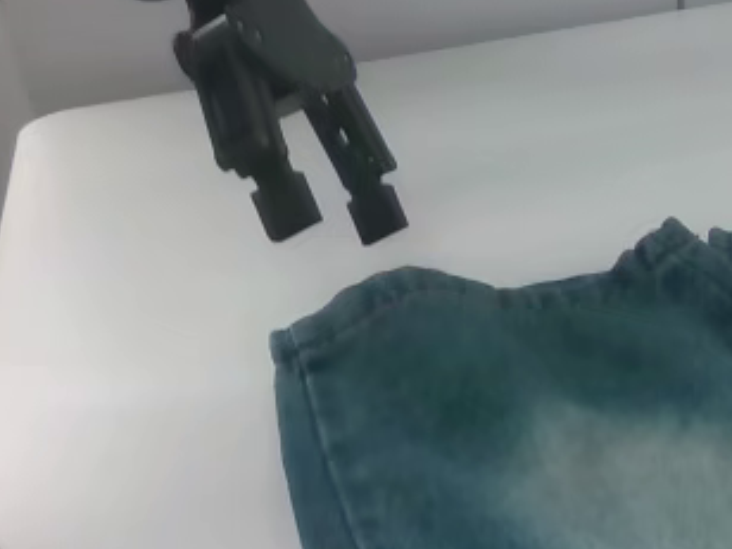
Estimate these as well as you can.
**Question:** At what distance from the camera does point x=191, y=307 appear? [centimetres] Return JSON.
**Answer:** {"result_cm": 60.1}

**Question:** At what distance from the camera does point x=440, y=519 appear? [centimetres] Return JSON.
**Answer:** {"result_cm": 43.8}

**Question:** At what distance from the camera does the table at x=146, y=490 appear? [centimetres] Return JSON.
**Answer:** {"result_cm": 48.3}

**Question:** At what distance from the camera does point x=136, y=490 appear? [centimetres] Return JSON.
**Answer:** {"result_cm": 48.4}

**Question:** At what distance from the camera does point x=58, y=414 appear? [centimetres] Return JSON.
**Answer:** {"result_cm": 53.9}

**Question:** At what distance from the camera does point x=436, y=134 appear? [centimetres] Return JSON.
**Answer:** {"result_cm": 73.0}

